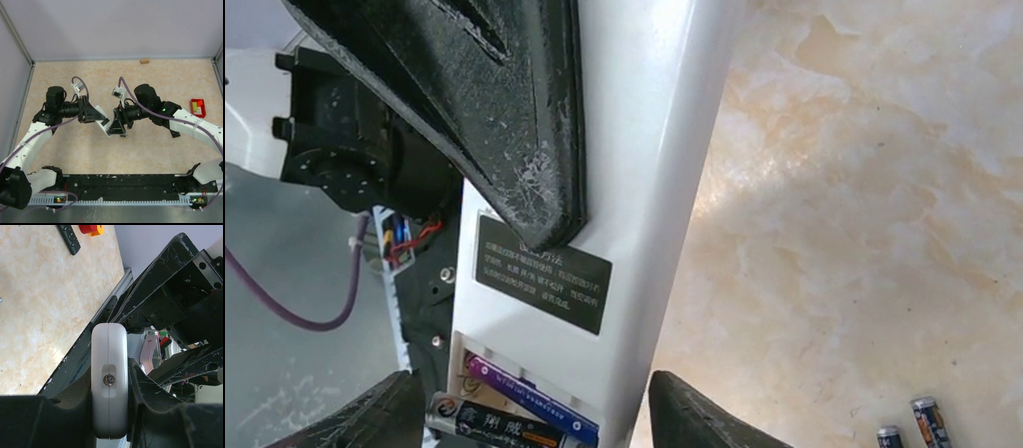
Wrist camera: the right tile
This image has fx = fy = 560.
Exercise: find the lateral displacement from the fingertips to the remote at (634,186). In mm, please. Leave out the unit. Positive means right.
20
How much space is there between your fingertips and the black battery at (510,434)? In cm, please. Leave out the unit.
1.4
